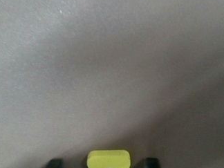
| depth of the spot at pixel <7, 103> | 0.15 meters |
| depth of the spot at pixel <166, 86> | 0.15 meters |
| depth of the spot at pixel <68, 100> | 0.15 meters |
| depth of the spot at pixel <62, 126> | 0.15 meters |
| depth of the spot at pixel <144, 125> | 0.15 meters |
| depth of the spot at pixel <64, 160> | 0.16 meters |
